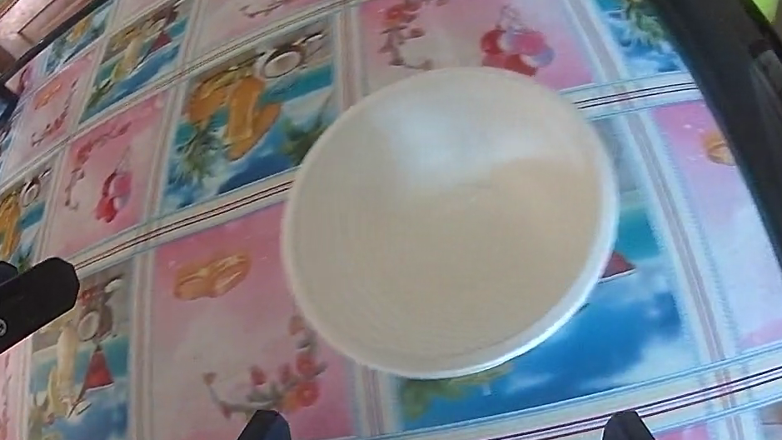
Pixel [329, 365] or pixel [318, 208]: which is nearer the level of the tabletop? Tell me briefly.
Of pixel [329, 365] and pixel [318, 208], pixel [329, 365] is lower.
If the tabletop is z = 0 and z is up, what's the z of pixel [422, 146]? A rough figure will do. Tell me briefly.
Relative to the tabletop, the height of pixel [422, 146] is 23 mm.
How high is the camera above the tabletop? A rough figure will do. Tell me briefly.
The lens's height over the tabletop is 202 mm.
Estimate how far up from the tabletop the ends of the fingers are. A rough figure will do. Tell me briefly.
The fingertips are 72 mm off the tabletop.
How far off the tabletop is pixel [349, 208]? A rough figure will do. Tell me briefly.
Relative to the tabletop, the height of pixel [349, 208] is 27 mm.
